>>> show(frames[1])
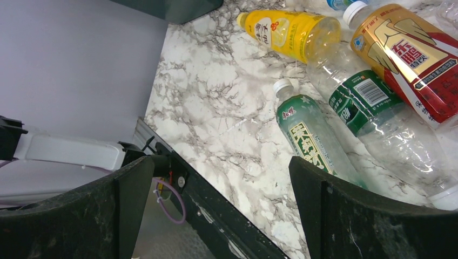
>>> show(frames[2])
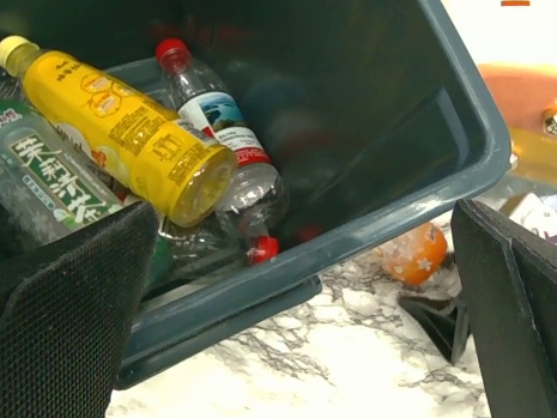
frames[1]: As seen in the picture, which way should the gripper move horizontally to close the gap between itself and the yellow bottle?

right

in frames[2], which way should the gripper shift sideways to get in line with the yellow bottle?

left

